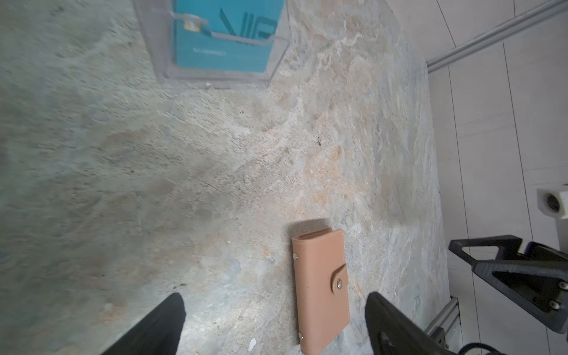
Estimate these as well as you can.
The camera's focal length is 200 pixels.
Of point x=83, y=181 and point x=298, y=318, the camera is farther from point x=298, y=318.
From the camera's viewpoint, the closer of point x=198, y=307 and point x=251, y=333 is point x=198, y=307.
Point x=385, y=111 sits 411 mm from the camera.
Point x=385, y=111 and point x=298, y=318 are 401 mm apart.
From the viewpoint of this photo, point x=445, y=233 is 652 mm away.
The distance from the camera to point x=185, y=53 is 143 mm.
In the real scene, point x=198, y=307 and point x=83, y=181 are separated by 109 mm, point to point.
